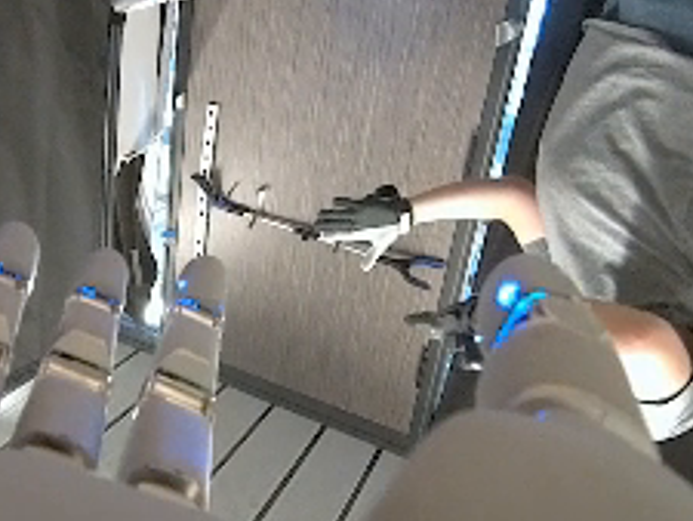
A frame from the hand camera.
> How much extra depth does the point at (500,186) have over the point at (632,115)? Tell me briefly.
Depth-wise, the point at (500,186) exceeds the point at (632,115) by 0.9 feet.
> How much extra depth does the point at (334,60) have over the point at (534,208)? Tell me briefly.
Depth-wise, the point at (334,60) exceeds the point at (534,208) by 0.8 feet.
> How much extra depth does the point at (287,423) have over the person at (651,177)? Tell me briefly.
Depth-wise, the point at (287,423) exceeds the person at (651,177) by 2.9 feet.
